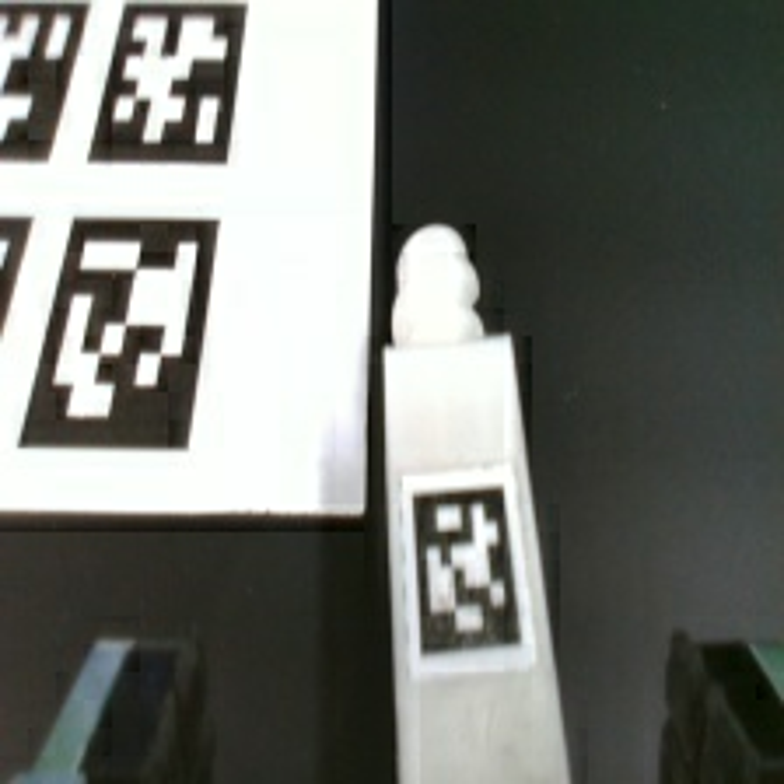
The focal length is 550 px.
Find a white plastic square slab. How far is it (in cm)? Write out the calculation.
Position in the image: (187, 330)
Edge pixels: (15, 257), (369, 257)
Size in the image = 369 - 15 = 354 px
Real size ≈ 11.0 cm
Depth = focal length × real size / size in the image = 550 × 11.0 / 354 = 17.1 cm
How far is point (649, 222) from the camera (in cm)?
17.9
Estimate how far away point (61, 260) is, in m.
0.17
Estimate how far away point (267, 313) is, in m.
0.17
